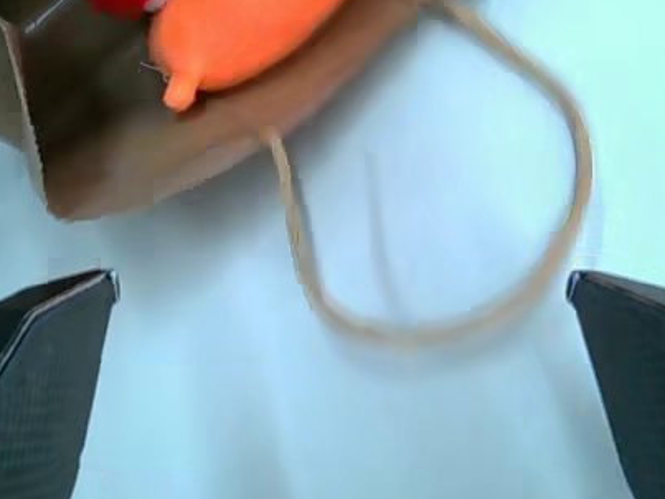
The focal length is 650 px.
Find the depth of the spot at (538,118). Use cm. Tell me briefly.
The spot at (538,118) appears at a camera distance of 17.4 centimeters.
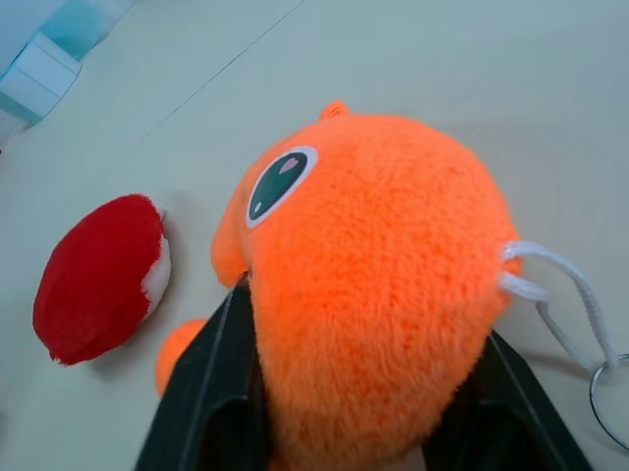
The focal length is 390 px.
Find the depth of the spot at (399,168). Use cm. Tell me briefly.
The spot at (399,168) appears at a camera distance of 6.6 centimeters.
